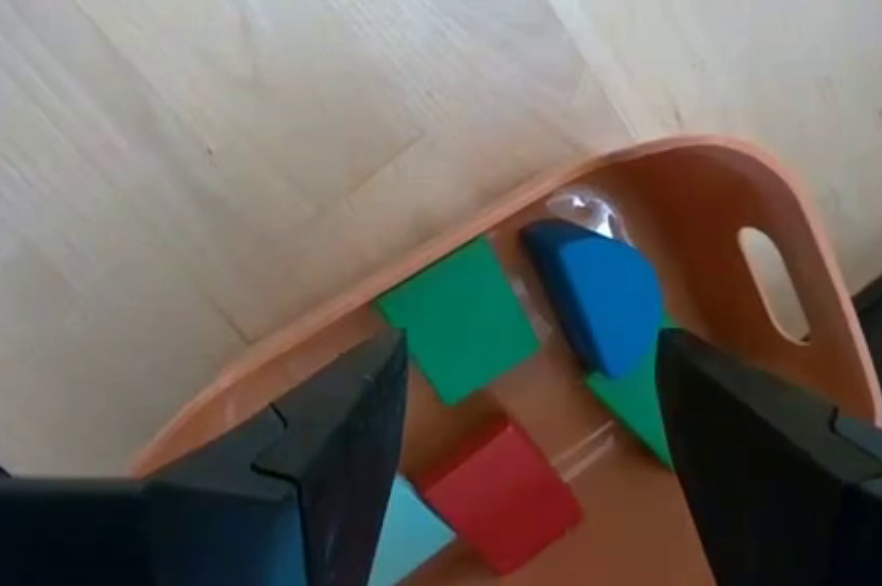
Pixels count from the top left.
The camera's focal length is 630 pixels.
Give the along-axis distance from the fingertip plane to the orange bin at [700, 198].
5.1 cm

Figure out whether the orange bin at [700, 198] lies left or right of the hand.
Right

